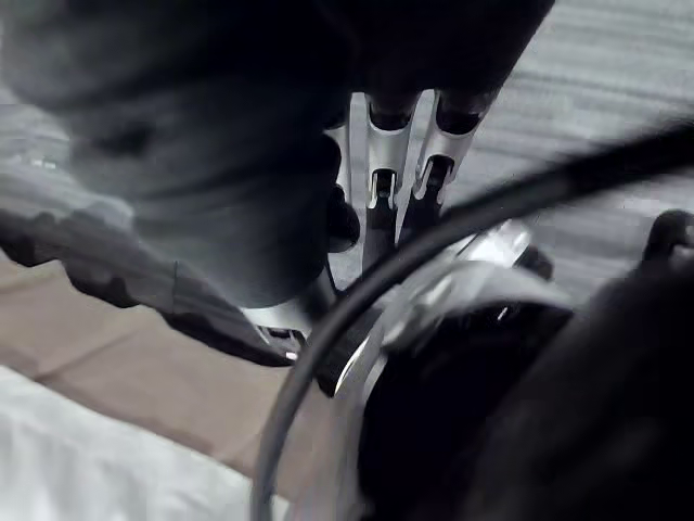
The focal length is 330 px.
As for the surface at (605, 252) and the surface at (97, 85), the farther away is the surface at (605, 252).
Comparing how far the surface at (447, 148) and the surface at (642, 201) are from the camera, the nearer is the surface at (447, 148).
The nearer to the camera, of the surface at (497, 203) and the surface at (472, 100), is the surface at (497, 203).
